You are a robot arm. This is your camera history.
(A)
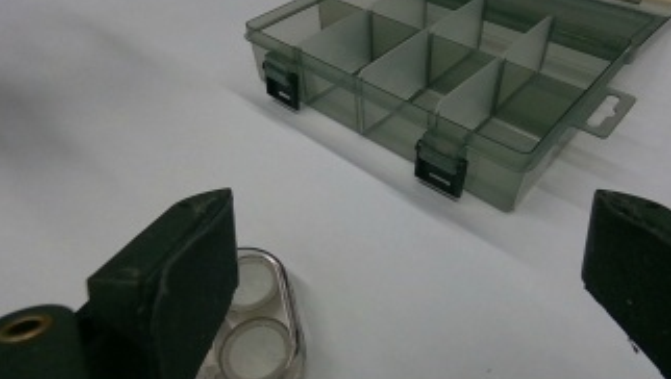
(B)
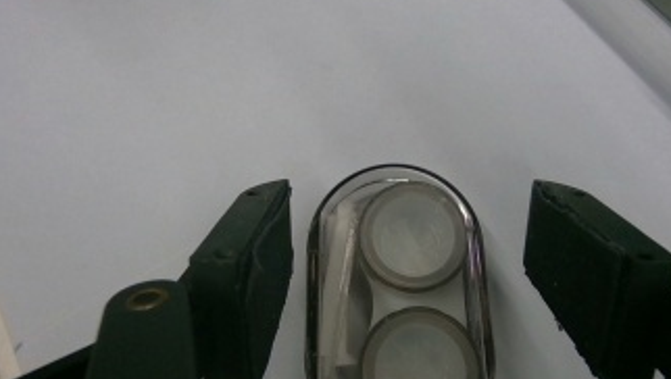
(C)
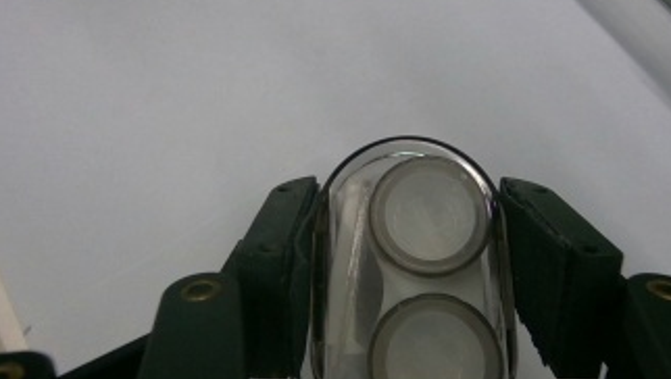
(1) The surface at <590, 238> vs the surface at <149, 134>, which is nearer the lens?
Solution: the surface at <590, 238>
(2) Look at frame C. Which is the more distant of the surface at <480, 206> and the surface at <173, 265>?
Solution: the surface at <173, 265>
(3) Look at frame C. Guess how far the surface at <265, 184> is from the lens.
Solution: approximately 13.2 cm
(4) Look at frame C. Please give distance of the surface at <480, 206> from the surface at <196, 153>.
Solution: approximately 8.8 cm
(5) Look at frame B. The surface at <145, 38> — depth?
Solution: approximately 15.2 cm
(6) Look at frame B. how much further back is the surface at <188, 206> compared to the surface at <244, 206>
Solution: approximately 4.3 cm
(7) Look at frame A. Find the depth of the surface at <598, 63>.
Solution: approximately 26.8 cm
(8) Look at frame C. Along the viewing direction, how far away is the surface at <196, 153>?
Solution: approximately 13.7 cm
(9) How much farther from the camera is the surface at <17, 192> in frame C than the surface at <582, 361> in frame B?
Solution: 3.2 cm
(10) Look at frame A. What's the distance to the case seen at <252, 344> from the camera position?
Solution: approximately 16.4 cm
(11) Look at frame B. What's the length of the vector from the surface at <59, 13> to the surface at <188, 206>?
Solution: approximately 8.7 cm
